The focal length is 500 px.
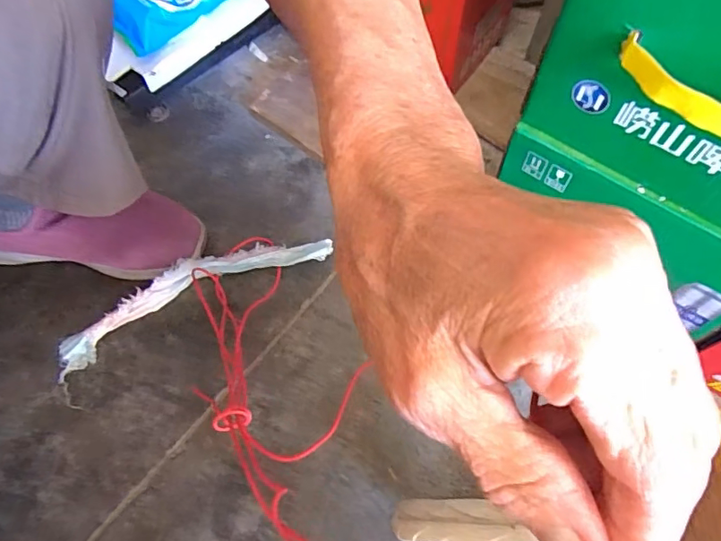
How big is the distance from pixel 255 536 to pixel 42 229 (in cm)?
33.0

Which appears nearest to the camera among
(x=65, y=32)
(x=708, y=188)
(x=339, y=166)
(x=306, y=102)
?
(x=339, y=166)

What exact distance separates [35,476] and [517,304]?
1.609ft

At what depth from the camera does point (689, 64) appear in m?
0.27

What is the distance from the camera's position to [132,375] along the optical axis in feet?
1.57

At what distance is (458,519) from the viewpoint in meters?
0.29

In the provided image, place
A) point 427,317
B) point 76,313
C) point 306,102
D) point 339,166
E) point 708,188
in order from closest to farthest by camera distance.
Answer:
point 427,317
point 339,166
point 708,188
point 76,313
point 306,102

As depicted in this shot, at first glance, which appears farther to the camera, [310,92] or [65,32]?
[310,92]

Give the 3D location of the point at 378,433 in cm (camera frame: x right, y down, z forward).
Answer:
(1.6, 14.7, 45.3)

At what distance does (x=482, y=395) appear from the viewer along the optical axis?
11.3 centimetres

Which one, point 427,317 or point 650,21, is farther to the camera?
point 650,21

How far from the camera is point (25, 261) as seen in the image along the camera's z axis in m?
0.52

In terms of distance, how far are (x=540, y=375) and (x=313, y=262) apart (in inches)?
17.13

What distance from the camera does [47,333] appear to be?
49.6 centimetres

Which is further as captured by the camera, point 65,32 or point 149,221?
point 149,221

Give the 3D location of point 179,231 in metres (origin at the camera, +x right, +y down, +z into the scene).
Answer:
(-0.185, -0.040, 0.519)

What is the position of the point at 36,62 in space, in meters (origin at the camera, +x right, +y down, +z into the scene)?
(-0.155, -0.099, 0.244)

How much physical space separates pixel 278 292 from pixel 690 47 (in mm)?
390

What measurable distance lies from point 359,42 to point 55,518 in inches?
18.17

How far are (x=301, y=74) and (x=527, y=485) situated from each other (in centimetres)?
60.1

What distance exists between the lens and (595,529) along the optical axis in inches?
4.29

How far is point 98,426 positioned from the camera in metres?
0.46

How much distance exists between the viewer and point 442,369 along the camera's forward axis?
11.1cm
